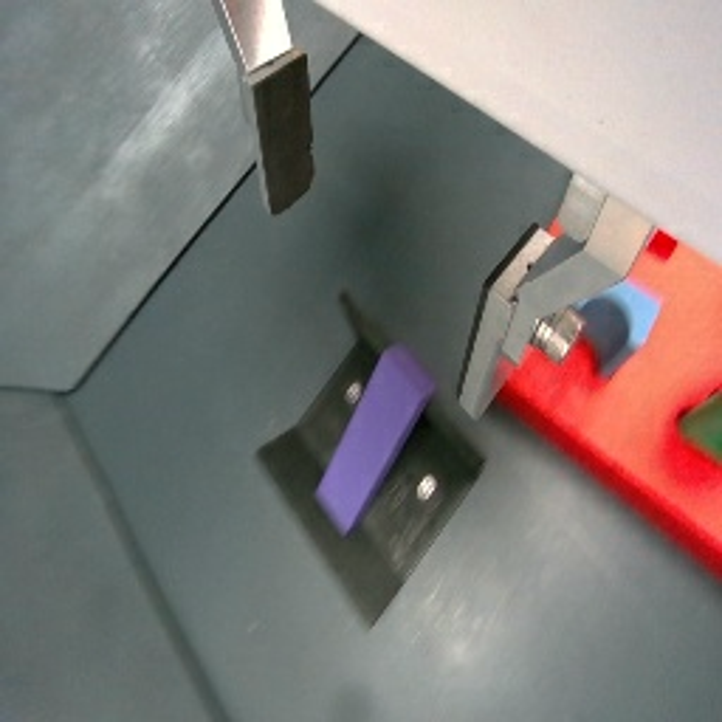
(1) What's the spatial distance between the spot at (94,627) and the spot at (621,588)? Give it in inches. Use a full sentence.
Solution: Measured point to point, the spot at (94,627) and the spot at (621,588) are 14.4 in apart.
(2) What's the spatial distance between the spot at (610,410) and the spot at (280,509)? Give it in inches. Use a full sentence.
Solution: Measured point to point, the spot at (610,410) and the spot at (280,509) are 9.2 in apart.
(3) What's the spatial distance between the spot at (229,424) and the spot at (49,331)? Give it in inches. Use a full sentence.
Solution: Measured point to point, the spot at (229,424) and the spot at (49,331) are 6.9 in apart.
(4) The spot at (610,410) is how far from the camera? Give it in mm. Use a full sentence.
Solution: Along the camera's viewing axis, the spot at (610,410) is 263 mm out.
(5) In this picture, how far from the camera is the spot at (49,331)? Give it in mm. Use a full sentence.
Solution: Measured from the camera, the spot at (49,331) is 383 mm away.
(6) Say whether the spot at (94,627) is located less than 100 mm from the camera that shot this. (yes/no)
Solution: no
